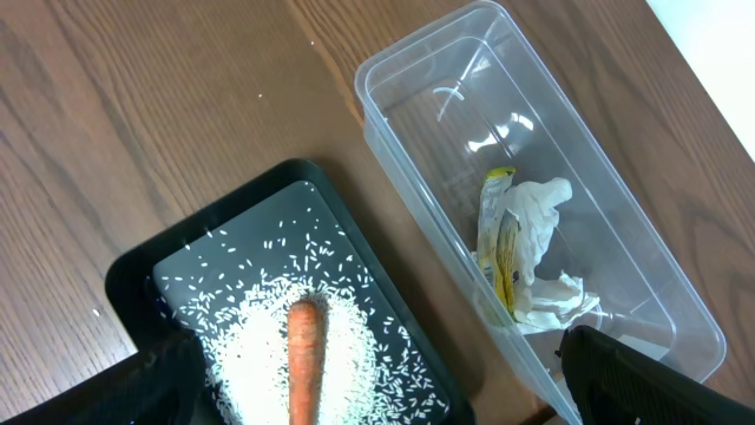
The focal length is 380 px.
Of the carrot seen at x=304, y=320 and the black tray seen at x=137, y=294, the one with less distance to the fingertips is the carrot.
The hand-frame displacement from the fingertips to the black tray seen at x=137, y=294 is 0.201 m to the left, 0.128 m down and 0.183 m forward.
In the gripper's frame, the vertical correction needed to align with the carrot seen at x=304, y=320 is 0.143 m down.
